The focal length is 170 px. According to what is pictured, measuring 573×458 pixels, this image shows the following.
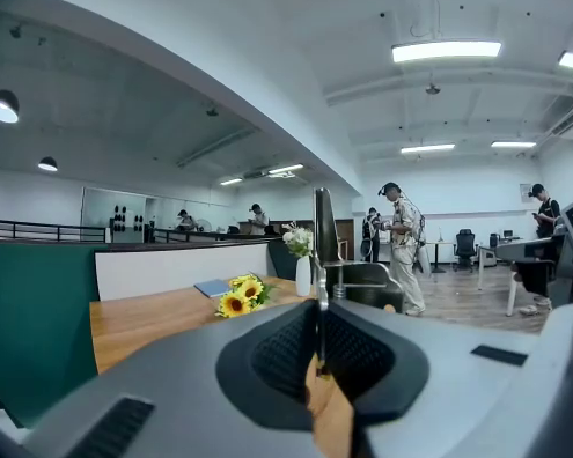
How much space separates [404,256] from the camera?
70.13 inches

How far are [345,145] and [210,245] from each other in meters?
3.57

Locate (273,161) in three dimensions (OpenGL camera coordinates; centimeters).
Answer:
(-44.9, 219.3, -544.4)

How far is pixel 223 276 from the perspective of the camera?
1.10 meters

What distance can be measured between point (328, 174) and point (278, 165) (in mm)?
2822

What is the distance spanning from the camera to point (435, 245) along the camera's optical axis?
10.886 feet

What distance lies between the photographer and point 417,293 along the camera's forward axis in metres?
1.74

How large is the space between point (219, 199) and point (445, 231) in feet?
22.73

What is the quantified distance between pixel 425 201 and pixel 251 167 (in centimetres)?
547.1

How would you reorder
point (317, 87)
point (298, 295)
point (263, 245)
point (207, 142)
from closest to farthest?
point (298, 295) → point (263, 245) → point (317, 87) → point (207, 142)

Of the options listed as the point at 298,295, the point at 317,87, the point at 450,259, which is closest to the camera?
the point at 298,295

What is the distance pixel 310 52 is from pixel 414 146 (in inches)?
112.27

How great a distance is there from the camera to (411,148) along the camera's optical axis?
288.5 cm

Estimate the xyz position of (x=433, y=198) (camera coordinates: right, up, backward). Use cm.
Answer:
(386.3, 75.2, -361.0)

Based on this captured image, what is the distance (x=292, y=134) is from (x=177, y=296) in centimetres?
180.7

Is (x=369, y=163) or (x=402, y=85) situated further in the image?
(x=369, y=163)

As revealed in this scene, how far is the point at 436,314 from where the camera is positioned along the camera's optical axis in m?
1.60

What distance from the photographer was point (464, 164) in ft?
9.94

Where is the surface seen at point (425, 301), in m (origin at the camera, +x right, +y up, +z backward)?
(1.972, -1.117, -2.002)

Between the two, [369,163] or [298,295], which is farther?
[369,163]

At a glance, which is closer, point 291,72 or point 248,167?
point 291,72

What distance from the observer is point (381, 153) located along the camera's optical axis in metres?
4.07

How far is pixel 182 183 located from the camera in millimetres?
5789
